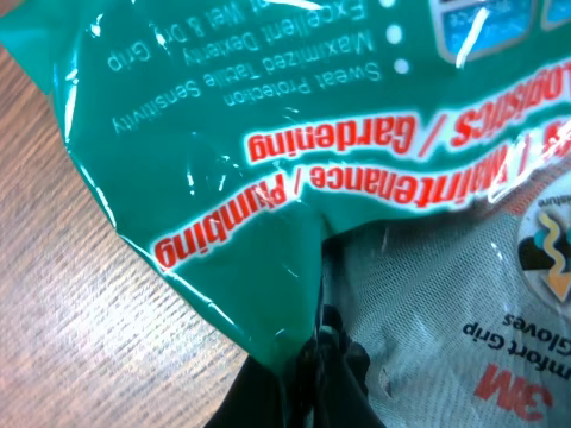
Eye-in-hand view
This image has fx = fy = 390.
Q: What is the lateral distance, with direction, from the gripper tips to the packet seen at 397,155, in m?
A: Right 0.023 meters.
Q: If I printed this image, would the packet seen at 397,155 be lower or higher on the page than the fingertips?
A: Higher.
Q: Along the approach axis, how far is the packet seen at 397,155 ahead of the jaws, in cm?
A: Around 1.2 centimeters.
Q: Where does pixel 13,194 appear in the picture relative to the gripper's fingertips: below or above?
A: Above.
